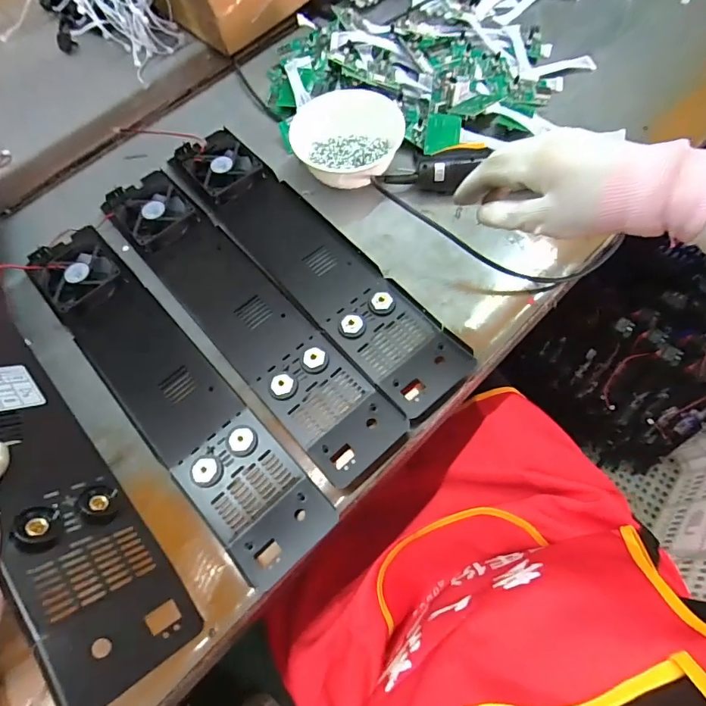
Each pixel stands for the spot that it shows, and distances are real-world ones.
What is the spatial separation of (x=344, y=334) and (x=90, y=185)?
0.45 meters

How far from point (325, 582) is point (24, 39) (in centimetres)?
104.1

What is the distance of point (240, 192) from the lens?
0.59 meters

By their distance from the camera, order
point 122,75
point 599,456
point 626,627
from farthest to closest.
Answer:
point 599,456 > point 122,75 > point 626,627

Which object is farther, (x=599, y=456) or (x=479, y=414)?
(x=599, y=456)

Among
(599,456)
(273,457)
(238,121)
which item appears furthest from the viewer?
(599,456)

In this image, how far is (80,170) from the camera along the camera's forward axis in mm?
670

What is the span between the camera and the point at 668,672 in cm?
21.1

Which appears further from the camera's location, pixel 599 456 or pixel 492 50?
pixel 599 456

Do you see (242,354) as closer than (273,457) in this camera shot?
No

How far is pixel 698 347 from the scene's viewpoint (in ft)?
2.43

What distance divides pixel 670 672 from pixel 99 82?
98.0 centimetres

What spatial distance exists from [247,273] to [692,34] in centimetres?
79.2

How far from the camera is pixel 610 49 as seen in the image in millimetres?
701

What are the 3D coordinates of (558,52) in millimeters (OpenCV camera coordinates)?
(320, -468, 701)

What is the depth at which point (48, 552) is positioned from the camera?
0.32 metres

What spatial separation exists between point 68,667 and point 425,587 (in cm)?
36.9

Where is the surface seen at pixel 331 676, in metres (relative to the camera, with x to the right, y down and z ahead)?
(-0.023, 0.348, 0.483)

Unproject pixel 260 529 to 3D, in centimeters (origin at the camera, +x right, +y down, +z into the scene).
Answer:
(-8.7, 16.4, 41.9)

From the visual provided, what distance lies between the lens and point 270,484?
0.43 metres

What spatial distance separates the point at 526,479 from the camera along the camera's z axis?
516mm

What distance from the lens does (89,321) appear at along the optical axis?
0.52 metres

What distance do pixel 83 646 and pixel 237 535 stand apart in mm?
148
